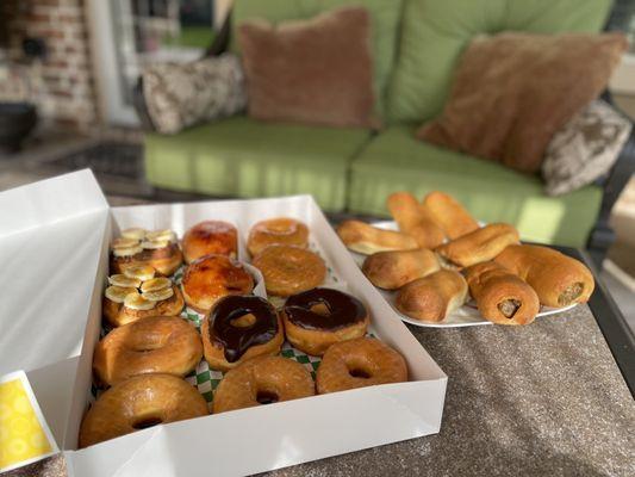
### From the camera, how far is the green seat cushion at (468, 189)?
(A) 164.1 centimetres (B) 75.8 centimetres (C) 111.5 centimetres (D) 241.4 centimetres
A

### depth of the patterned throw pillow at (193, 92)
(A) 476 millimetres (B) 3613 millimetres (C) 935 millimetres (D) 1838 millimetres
D

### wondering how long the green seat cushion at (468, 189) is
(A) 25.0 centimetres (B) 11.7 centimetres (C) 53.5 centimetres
C

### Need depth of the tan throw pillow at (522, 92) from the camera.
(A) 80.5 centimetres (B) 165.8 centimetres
B

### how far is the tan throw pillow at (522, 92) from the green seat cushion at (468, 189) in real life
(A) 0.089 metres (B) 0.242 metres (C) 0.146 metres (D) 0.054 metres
B

